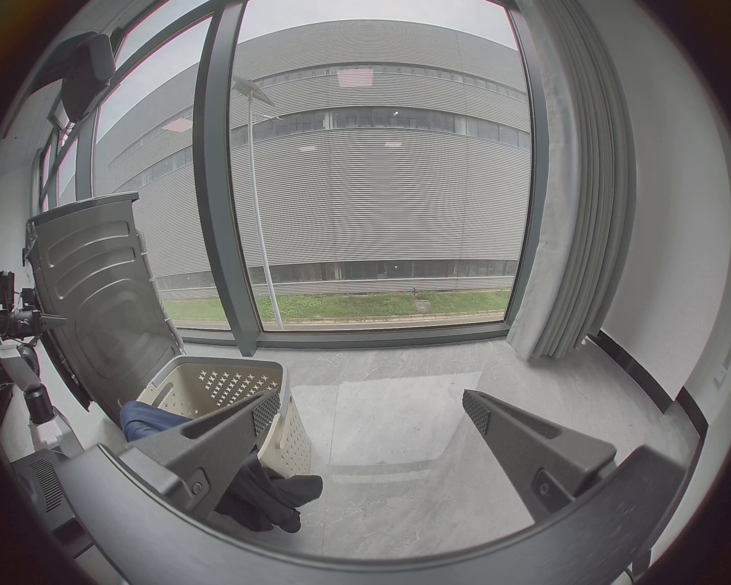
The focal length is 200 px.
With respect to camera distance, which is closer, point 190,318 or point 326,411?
point 326,411

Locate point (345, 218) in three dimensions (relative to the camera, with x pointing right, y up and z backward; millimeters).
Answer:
(-87, 313, -810)

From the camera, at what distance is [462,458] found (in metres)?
0.460

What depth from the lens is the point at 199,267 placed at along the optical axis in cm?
85.3

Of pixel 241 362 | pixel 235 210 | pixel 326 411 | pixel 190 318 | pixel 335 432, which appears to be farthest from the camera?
pixel 190 318

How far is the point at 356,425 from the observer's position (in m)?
0.605

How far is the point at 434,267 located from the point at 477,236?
10.13 inches

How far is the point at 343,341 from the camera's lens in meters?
0.972

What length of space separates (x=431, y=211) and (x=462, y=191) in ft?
0.559

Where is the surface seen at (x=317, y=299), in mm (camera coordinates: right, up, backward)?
(-236, -34, -965)

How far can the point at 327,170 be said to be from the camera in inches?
28.45

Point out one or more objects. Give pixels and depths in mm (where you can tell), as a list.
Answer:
- curtain (570, 228)
- basket (212, 382): 447 mm
- floor (396, 427): 589 mm
- black garment (275, 494)

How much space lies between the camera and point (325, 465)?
471mm

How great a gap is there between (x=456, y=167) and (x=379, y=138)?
0.345 metres

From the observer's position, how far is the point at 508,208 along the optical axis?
788 millimetres

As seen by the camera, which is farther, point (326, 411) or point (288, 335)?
point (288, 335)

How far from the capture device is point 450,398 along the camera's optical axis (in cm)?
67.9

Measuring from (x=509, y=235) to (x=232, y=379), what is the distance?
49.87 inches
